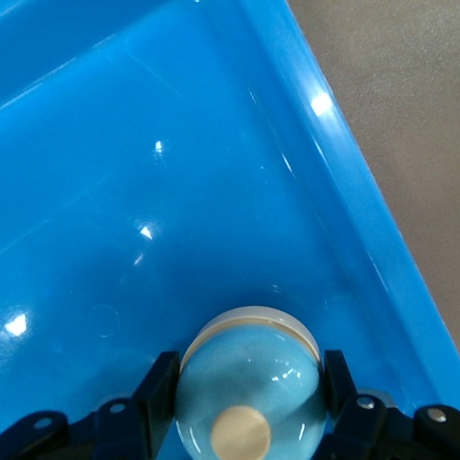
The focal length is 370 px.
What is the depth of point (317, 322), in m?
0.17
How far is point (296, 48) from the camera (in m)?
0.13
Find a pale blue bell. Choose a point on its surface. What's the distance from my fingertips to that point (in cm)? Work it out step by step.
Where the fingertips would meet: at (250, 366), depth ≈ 16.4 cm
Pale blue bell: at (249, 383), depth ≈ 12.9 cm
Forward = object depth − fingertip depth = 12.9 − 16.4 = -3.5 cm
Right of the fingertips ≈ 0.2 cm
Down from the fingertips ≈ -0.7 cm
Total distance = √(forward² + right² + down²) = √((-3.5)² + 0.2² + (-0.7)²) = 3.6 cm
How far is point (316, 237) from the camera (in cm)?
16.6
